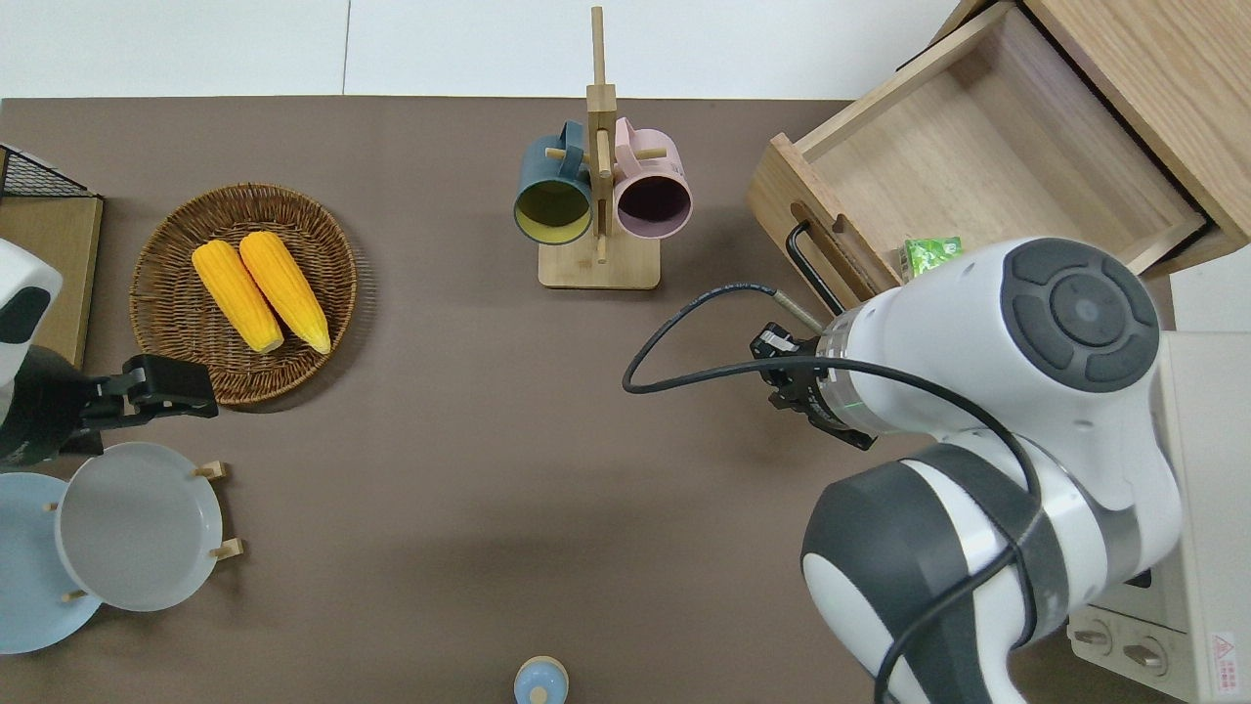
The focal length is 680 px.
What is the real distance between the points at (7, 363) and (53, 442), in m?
0.070
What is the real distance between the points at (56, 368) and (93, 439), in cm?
15.1
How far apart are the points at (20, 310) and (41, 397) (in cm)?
6.0
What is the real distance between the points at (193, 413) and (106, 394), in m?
0.073
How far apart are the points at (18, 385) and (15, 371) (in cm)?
2.1
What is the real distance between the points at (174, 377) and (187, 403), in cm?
3.7
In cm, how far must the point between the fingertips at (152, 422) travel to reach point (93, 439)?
4.3
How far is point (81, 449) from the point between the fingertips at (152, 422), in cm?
4.7
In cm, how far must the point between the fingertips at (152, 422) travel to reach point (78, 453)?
4.9
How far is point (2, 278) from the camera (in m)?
0.339
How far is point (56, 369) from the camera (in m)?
0.395
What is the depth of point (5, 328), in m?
0.339
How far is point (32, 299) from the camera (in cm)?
34.8
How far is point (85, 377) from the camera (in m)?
0.414
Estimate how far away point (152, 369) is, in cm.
43.1
